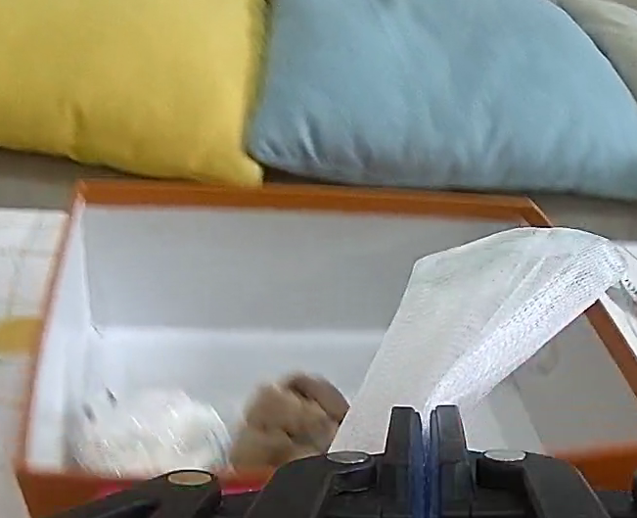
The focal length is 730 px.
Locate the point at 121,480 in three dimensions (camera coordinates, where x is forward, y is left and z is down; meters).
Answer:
(0.255, 0.074, 0.080)

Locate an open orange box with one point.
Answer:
(59,342)

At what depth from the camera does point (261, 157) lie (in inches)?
24.50

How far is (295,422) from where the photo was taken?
37.2cm

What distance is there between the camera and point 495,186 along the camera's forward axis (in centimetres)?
67.4

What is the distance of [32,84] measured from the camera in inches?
23.37

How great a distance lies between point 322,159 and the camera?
628mm

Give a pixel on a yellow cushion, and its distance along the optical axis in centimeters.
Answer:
(68,48), 61.4 centimeters

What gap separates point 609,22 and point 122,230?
70.7 centimetres

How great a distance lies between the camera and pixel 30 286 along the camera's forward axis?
1.657 ft

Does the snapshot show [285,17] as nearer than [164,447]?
No

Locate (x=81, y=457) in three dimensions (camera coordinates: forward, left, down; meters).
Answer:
(0.330, 0.116, 0.094)

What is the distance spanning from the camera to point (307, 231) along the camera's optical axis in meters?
0.457

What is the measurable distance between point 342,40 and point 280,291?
30.9cm

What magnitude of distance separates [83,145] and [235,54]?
6.56 inches

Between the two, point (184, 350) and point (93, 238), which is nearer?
point (93, 238)

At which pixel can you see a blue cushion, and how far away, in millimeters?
(440, 77), 667 millimeters

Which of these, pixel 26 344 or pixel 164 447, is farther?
pixel 26 344

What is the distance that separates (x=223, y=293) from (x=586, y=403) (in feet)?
0.780

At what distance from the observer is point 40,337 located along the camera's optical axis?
315 millimetres
